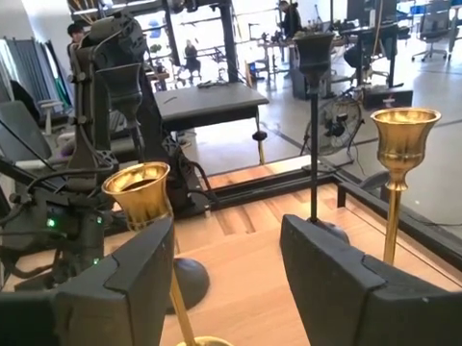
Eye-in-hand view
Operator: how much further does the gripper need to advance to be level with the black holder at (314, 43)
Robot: 163 mm
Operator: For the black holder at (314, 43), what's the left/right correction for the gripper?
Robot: 76 mm right
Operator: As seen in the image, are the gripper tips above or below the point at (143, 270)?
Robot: Above
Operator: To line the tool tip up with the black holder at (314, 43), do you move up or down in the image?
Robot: Up
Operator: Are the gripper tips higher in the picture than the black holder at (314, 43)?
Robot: No
